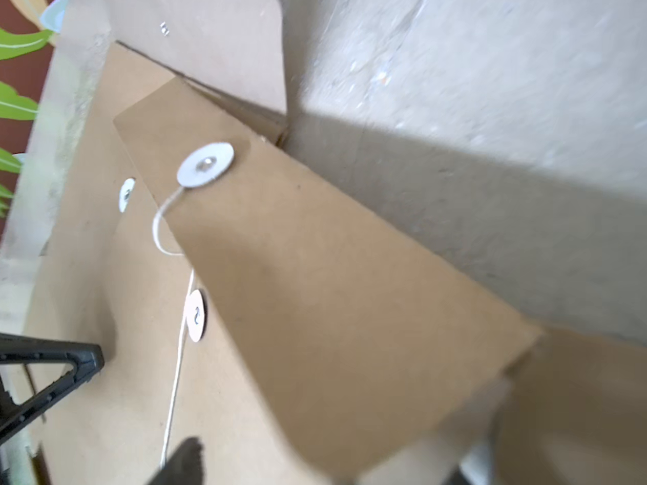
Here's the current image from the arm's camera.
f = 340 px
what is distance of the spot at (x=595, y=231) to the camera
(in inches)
Roughly 4.0 inches

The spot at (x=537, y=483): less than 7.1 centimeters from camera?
No

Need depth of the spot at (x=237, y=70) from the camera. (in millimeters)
Roughly 176 millimeters

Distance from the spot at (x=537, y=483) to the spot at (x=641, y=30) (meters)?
Roughly 0.122 meters

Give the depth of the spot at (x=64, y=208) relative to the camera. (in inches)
Roughly 12.0 inches

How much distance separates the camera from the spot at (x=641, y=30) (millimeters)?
Roughly 103 millimeters

